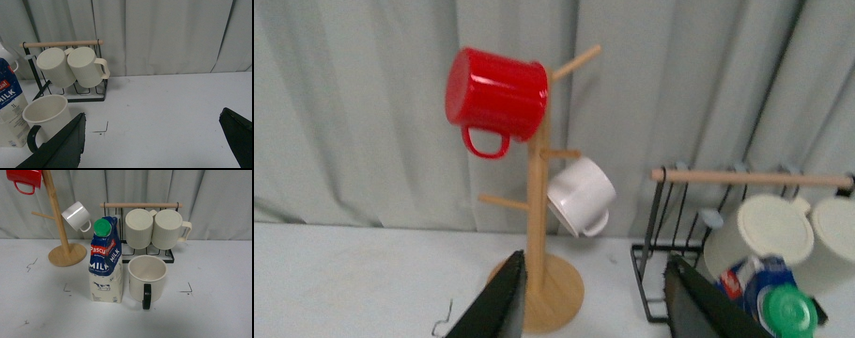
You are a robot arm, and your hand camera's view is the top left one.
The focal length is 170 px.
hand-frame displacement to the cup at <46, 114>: 22.9 cm to the left, 22.1 cm down, 23.6 cm forward
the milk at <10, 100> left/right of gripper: left
